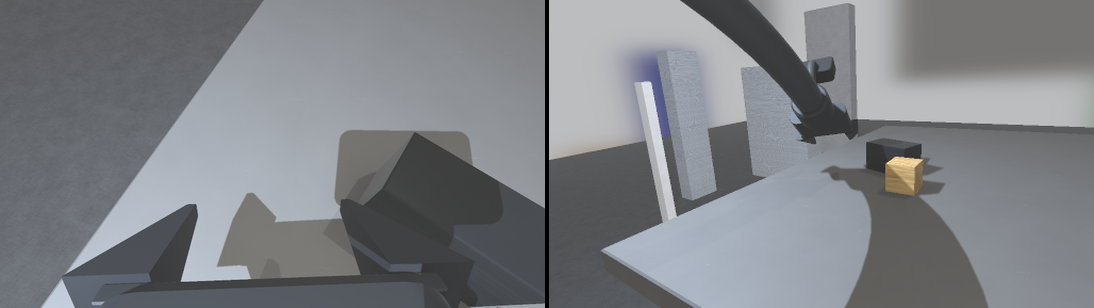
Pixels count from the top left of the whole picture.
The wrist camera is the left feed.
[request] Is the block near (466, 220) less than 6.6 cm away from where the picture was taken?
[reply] no
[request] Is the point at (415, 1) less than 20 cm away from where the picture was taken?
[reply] no
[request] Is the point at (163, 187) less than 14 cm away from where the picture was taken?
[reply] no
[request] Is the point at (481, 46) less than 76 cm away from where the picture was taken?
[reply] yes
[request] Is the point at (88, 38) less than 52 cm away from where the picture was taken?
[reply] no
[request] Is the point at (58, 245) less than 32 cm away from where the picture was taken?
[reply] no
